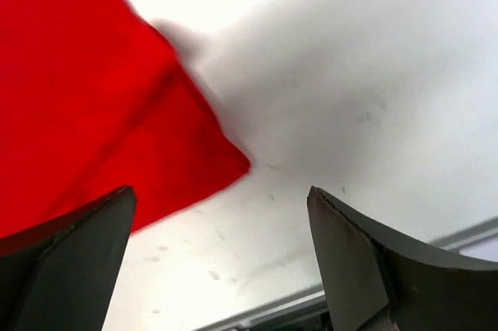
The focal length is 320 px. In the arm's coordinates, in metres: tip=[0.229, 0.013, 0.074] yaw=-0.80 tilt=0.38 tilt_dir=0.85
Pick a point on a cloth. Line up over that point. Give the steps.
Cloth: pixel (87, 108)
Spot straight below the gripper: (228, 132)
Offset right in the image ≈ -0.087 m
Offset up in the image ≈ 0.017 m
Image right, in the arm's axes = (cos(yaw), sin(yaw)) = (cos(-0.80), sin(-0.80)) = (0.697, -0.717)
Image up, in the arm's axes = (-sin(yaw), cos(yaw)) = (0.717, 0.697)
Move = offset right × image right + offset up × image up = -0.087 × (0.697, -0.717) + 0.017 × (0.717, 0.697) = (-0.048, 0.074) m
Goal = tip + move = (0.229, 0.013) + (-0.048, 0.074) = (0.181, 0.087) m
Distance to move = √((-0.048)² + 0.074²) = 0.088 m
Lined up already (within 0.02 m)? 0.088 ≥ 0.02, so no
